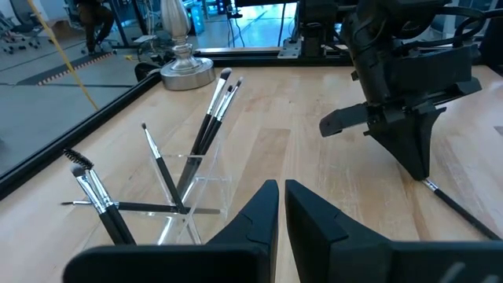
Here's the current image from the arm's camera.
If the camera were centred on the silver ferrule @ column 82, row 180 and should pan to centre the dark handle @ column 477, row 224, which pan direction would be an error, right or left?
left
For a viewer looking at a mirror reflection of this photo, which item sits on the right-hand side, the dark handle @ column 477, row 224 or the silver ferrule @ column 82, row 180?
the silver ferrule
